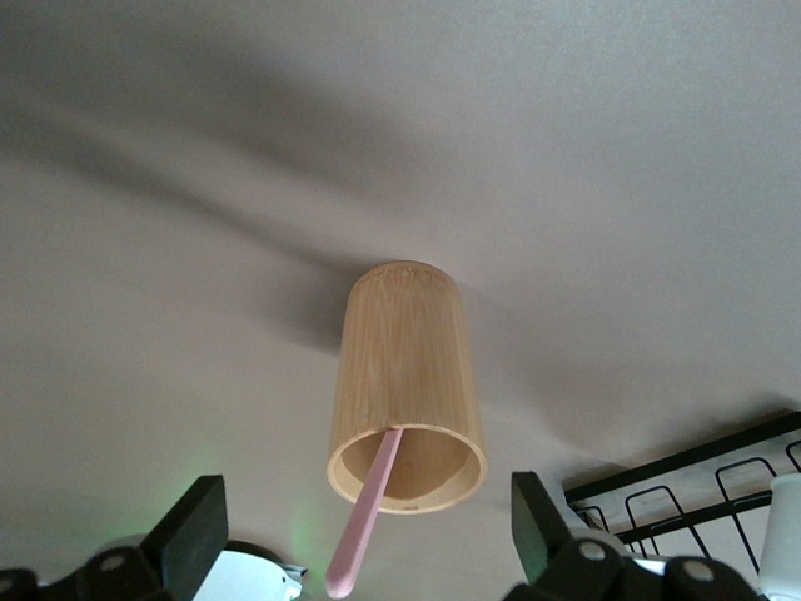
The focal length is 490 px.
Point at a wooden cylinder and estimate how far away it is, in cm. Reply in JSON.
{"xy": [404, 383], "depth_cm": 23.2}
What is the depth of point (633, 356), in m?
0.365
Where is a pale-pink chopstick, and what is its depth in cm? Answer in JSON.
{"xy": [367, 513], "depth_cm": 16.4}
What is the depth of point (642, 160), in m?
0.263
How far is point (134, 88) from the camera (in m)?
0.237
